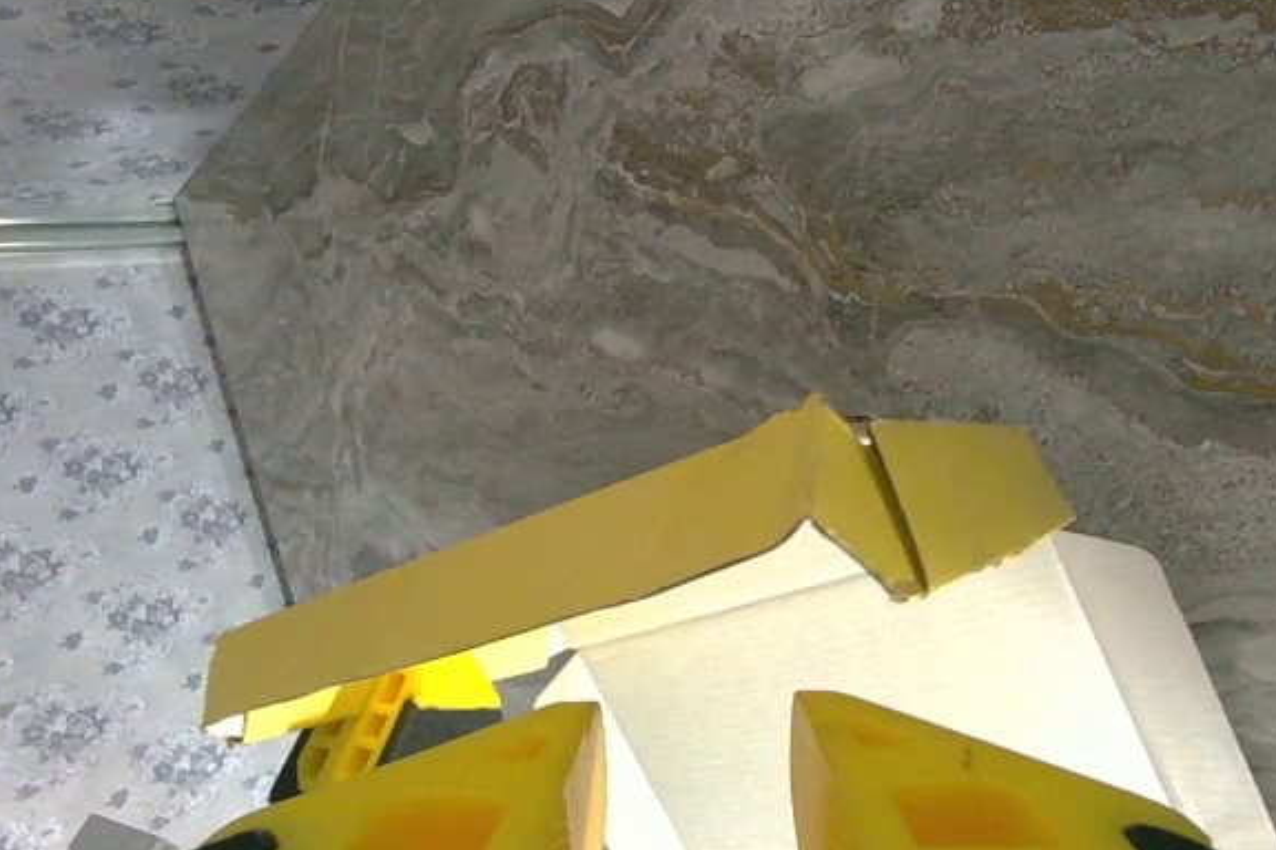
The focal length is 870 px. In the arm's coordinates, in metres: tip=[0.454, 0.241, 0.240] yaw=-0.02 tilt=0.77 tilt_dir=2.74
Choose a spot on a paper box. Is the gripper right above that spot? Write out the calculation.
Paper box: pixel (891, 563)
Going straight down, the gripper lands at: (1192, 423)
Error right in the picture ≈ -0.008 m
Error up in the picture ≈ 0.003 m
Picture right, in the arm's axes = (cos(yaw), sin(yaw)) = (cos(-0.02), sin(-0.02)) = (1.000, -0.020)
Picture up, in the arm's axes = (-sin(yaw), cos(yaw)) = (0.020, 1.000)
Move = error right × picture right + error up × picture up = -0.008 × (1.000, -0.020) + 0.003 × (0.020, 1.000) = (-0.008, 0.003) m
Goal = tip + move = (0.454, 0.241) + (-0.008, 0.003) = (0.446, 0.244) m
Distance to move = √((-0.008)² + 0.003²) = 0.009 m
Lined up (within 0.02 m)? 0.009 < 0.02, so yes
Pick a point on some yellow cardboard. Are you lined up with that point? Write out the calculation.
Yellow cardboard: pixel (492, 596)
Going straight down, the gripper lands at: (1192, 423)
Error right in the picture ≈ -0.084 m
Error up in the picture ≈ -0.015 m
Picture right, in the arm's axes = (cos(yaw), sin(yaw)) = (cos(-0.02), sin(-0.02)) = (1.000, -0.020)
Picture up, in the arm's axes = (-sin(yaw), cos(yaw)) = (0.020, 1.000)
Move = error right × picture right + error up × picture up = -0.084 × (1.000, -0.020) + (-0.015) × (0.020, 1.000) = (-0.084, -0.013) m
Goal = tip + move = (0.454, 0.241) + (-0.084, -0.013) = (0.370, 0.228) m
Distance to move = √((-0.084)² + (-0.013)²) = 0.085 m
Lined up (within 0.02 m)? 0.085 ≥ 0.02, so no
